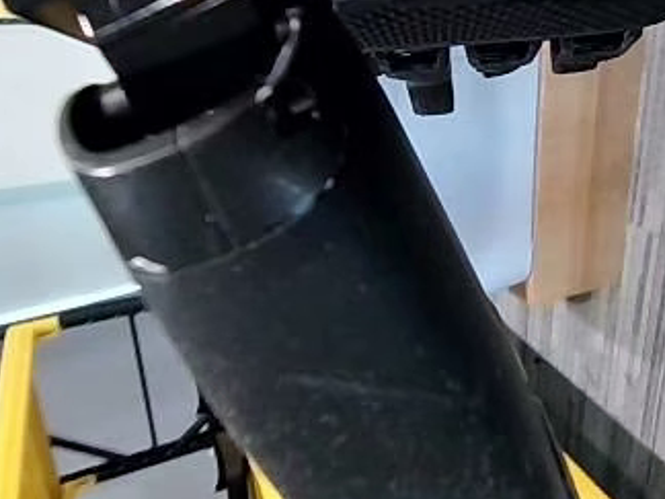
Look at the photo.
Answer this for the image: the spot at pixel (602, 177) closer to the camera than the spot at pixel (499, 473)?
[A] No [B] Yes
A

Which one is closer up, the spot at pixel (261, 370) or the spot at pixel (614, 442)?
[A] the spot at pixel (614, 442) [B] the spot at pixel (261, 370)
B

What is the depth value of the spot at pixel (423, 255)?
[A] 3 cm [B] 6 cm
B

Find the depth of the spot at pixel (563, 146).
[A] 79 cm [B] 32 cm [C] 50 cm [D] 123 cm
A

If I'm looking through this camera, how far away is the spot at pixel (563, 7)?
[A] 12 cm [B] 7 cm
B

Kindly provide the distance between the spot at pixel (563, 7) and the spot at pixel (602, 177).
[A] 83 cm [B] 46 cm
A

